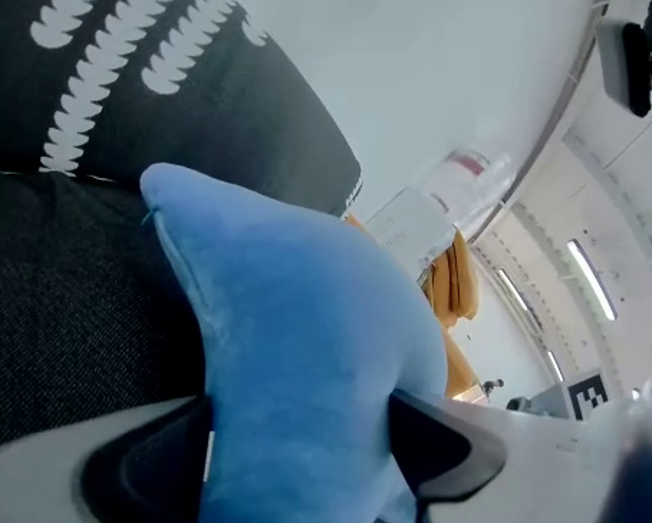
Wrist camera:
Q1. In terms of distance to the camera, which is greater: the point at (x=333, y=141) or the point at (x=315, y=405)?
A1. point at (x=333, y=141)

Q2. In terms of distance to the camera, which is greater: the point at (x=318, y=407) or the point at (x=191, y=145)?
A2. point at (x=191, y=145)

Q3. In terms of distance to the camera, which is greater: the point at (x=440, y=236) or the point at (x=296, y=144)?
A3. point at (x=440, y=236)

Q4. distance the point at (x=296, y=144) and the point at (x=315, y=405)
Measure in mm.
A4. 372

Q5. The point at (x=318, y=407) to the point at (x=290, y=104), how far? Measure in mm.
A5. 372

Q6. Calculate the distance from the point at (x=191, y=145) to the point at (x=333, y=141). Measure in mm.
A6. 270

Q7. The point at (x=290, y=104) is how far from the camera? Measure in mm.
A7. 295

